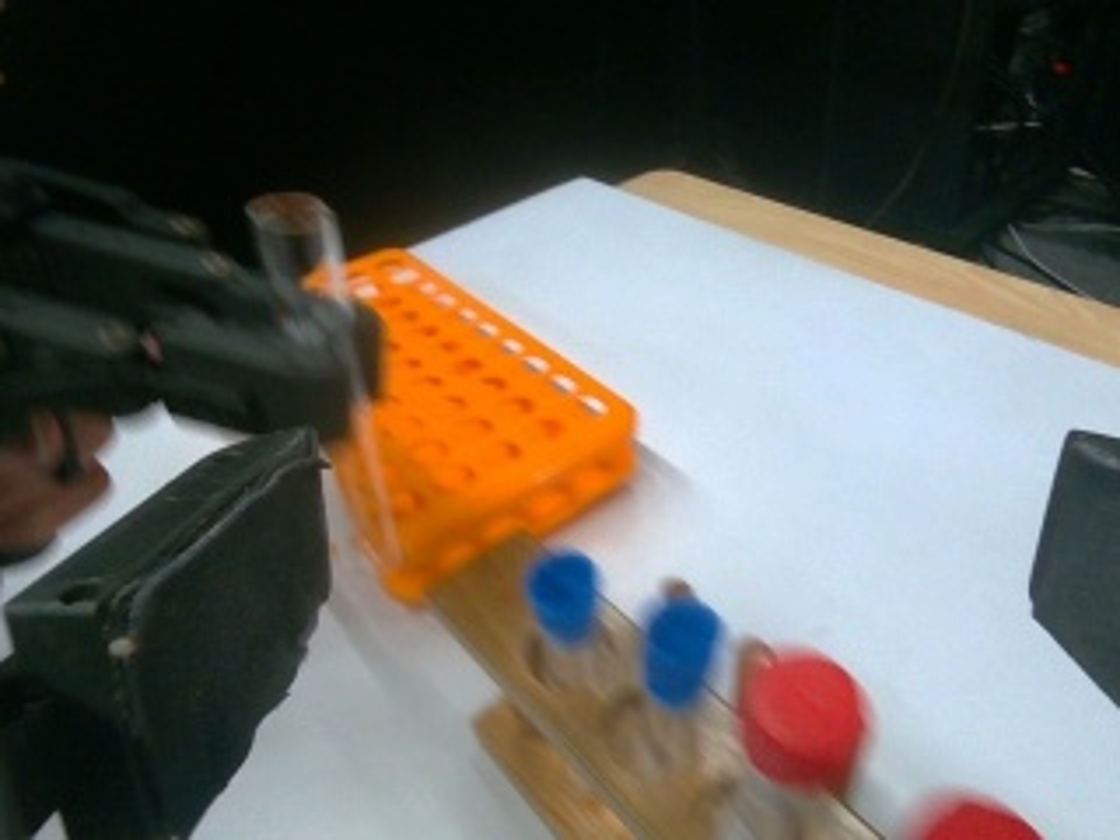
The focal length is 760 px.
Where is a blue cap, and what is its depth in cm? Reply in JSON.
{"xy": [561, 575], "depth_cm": 16.6}
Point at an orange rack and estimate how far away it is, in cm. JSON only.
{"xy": [502, 428], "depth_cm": 33.0}
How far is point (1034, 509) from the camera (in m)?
0.33
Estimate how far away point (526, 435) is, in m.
0.33
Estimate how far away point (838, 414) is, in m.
0.39
